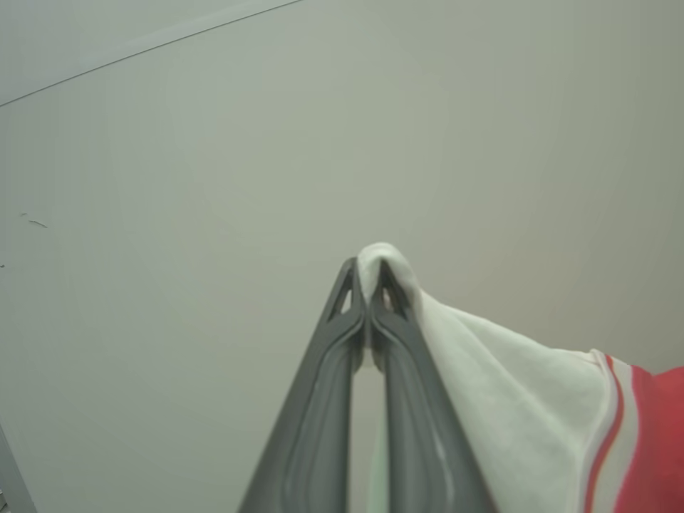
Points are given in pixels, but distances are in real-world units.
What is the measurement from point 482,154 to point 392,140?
8.1cm

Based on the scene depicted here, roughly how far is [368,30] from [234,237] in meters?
0.22

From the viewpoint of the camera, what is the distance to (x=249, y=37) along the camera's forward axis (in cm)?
30.7

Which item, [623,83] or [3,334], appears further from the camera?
[623,83]

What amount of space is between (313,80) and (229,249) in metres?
0.17

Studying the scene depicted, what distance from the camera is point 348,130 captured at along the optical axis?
0.30 m

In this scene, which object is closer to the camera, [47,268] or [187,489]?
[47,268]

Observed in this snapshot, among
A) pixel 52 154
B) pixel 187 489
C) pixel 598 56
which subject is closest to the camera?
pixel 52 154

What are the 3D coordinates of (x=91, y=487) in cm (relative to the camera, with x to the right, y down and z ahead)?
(-25.5, 23.6, 35.3)

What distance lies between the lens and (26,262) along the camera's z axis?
0.22m

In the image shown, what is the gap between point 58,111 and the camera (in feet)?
0.70

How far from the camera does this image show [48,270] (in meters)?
0.22

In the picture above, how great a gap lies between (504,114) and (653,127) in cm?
15.0

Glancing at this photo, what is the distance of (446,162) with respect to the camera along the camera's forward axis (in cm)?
30.6

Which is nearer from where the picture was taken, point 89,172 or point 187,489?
point 89,172

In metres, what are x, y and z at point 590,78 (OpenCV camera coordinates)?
(0.224, -0.161, 0.296)

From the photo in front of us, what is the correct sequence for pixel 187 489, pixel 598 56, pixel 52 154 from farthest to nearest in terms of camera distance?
pixel 187 489
pixel 598 56
pixel 52 154

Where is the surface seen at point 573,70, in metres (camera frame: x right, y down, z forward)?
(0.208, -0.167, 0.295)

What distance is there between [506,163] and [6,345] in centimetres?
40.8

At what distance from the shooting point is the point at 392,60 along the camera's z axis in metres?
0.30

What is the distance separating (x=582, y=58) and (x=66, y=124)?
0.41 meters

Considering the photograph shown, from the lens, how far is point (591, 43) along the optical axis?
29.5 cm

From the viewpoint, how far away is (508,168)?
0.997ft
